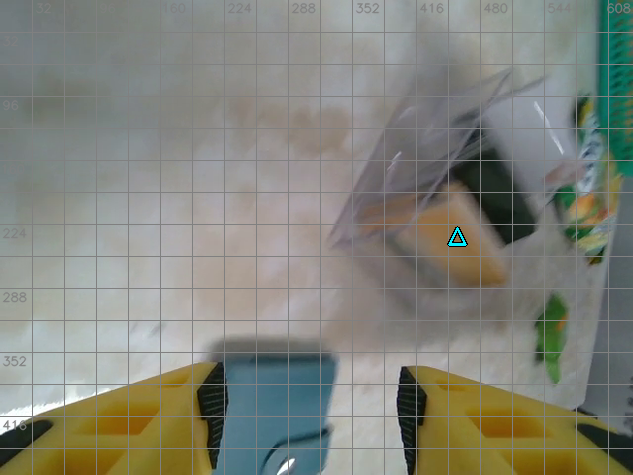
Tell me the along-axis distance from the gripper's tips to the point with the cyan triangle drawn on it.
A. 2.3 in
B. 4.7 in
B.
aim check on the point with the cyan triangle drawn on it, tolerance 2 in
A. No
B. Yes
A.
